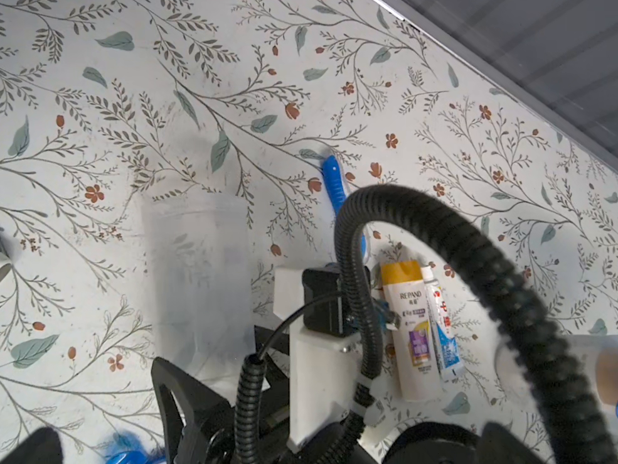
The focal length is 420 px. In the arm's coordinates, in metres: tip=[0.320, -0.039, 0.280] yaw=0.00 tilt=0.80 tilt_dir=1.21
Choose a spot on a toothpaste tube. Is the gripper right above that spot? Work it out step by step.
Toothpaste tube: at (442, 334)
Spot straight below the gripper: (169, 376)
Gap right in the picture ≈ 0.276 m
Gap up in the picture ≈ 0.019 m
Picture right, in the arm's axes = (cos(yaw), sin(yaw)) = (cos(0.00), sin(0.00)) = (1.000, 0.000)
Picture up, in the arm's axes = (-sin(yaw), cos(yaw)) = (0.000, 1.000)
Move = gap right · picture right + gap up · picture up = 0.276 · (1.000, 0.000) + 0.019 · (0.000, 1.000) = (0.276, 0.019) m
Target = tip + move = (0.320, -0.039) + (0.276, 0.019) = (0.596, -0.020) m
Length of the move = √(0.276² + 0.019²) = 0.277 m
Lined up (within 0.02 m)? 0.277 ≥ 0.02, so no
